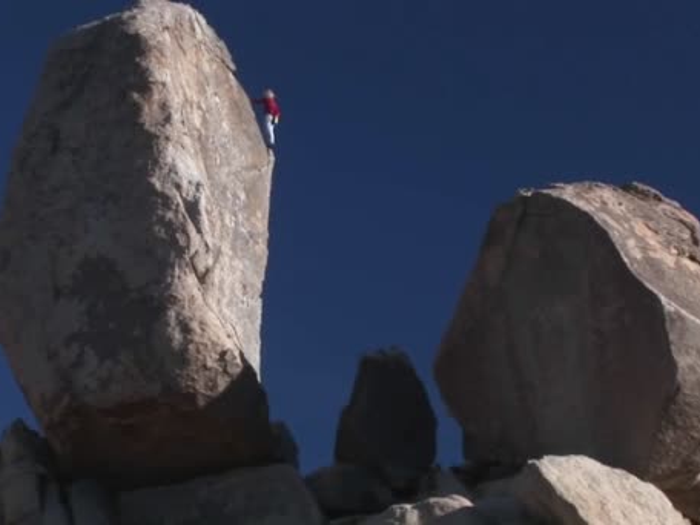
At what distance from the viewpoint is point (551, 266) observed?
28.9 feet

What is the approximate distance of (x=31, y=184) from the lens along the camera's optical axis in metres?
8.56

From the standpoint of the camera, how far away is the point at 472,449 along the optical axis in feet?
30.8

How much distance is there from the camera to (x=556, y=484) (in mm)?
7063

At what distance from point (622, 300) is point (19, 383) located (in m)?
3.25

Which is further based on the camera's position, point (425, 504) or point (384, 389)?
point (384, 389)

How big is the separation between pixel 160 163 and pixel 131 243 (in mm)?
479

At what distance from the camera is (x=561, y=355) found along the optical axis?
8682mm

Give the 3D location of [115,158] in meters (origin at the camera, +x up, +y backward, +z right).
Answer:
(0.56, -8.40, -1.26)

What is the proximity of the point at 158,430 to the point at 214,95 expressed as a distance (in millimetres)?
2356

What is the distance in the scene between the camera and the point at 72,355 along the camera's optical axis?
796 centimetres

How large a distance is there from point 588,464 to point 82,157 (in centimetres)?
323

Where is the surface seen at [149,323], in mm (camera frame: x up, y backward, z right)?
(-307, -7901, -1014)

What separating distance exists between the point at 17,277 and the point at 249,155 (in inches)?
74.6

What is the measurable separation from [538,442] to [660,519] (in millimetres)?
1504

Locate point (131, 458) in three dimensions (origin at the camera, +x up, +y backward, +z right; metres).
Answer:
(-1.02, -8.13, -1.14)

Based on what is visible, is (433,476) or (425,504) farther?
(433,476)

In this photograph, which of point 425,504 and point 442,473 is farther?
point 442,473

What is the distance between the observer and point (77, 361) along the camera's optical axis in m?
7.94

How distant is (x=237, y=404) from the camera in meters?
8.10

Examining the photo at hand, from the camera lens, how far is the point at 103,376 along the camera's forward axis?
7860mm
